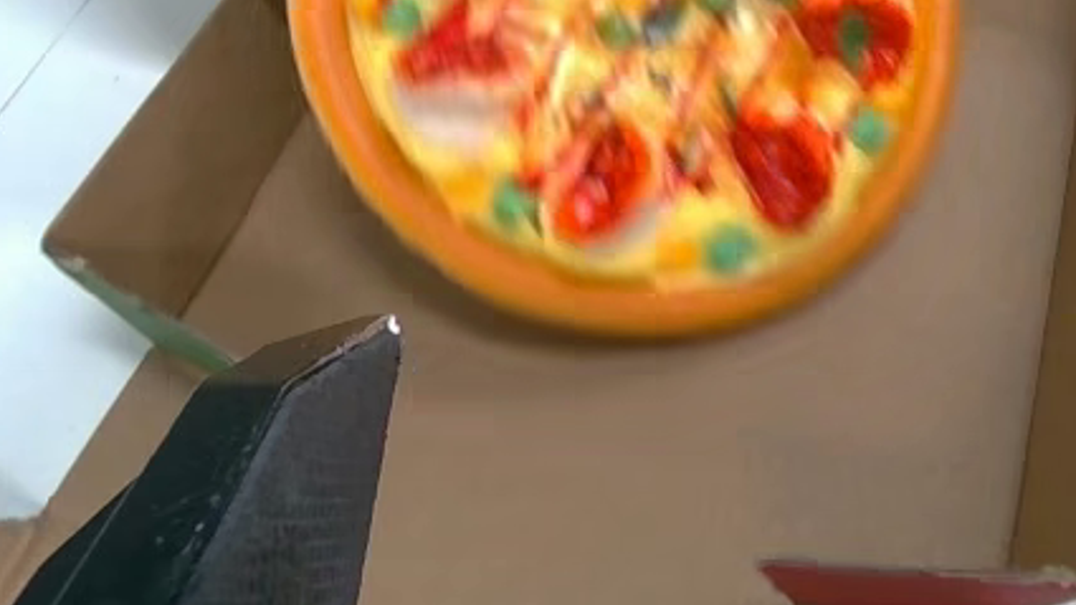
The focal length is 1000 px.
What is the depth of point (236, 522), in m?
0.064
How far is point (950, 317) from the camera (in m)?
0.259
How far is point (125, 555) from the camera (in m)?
0.061
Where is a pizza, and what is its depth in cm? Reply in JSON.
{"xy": [624, 3], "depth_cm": 25.1}
